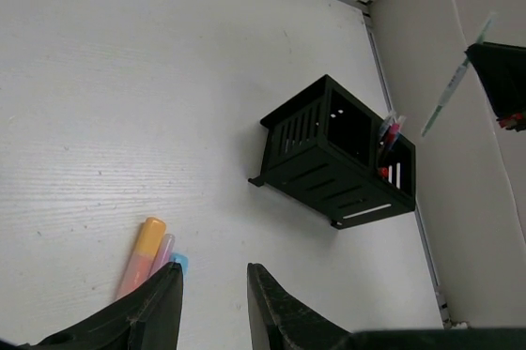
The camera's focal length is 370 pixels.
Not the length, the width: how wide is the organizer? Give it in centimetres. Round it.
Answer: 15
Could you tell me how long the organizer is in the real world? Give it in centimetres. Round it.
Answer: 22
How far is the orange highlighter from me, looking through this camera? Give it in centimetres. Round it.
Answer: 39
Range to the organizer? Give it in centimetres. Round it.
Answer: 40
